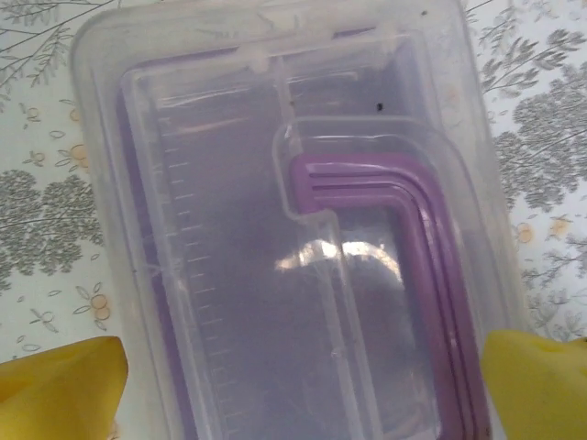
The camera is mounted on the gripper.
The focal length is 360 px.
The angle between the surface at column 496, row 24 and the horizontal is 0°.
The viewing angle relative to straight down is 7°.
